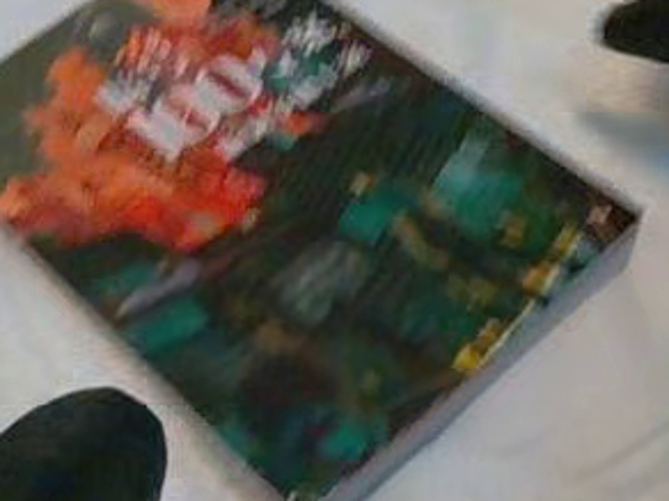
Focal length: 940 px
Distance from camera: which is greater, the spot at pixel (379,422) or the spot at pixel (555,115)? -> The spot at pixel (555,115)
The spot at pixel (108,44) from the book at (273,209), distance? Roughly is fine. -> 98 millimeters
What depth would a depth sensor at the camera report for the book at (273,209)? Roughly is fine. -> 304 millimeters
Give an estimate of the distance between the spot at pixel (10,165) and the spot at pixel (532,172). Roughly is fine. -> 172 millimeters
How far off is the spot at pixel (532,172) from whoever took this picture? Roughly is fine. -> 304 millimeters
